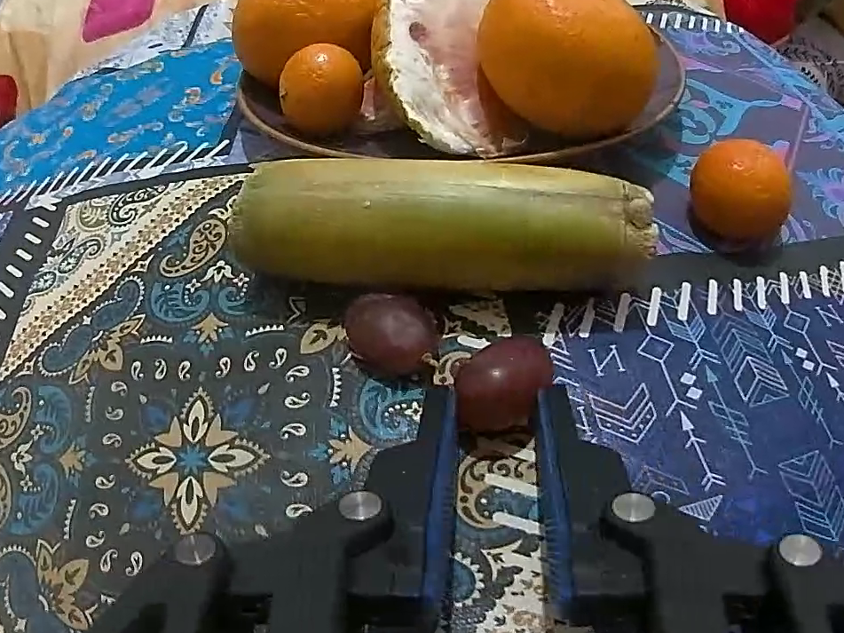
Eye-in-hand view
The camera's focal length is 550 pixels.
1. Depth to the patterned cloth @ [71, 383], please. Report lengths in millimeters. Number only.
126
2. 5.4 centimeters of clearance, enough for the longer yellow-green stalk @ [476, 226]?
yes
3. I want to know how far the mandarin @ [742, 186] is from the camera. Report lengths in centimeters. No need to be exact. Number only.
16
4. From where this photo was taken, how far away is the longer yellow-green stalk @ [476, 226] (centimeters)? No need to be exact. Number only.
14
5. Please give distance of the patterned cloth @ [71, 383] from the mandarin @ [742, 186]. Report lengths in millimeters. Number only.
220
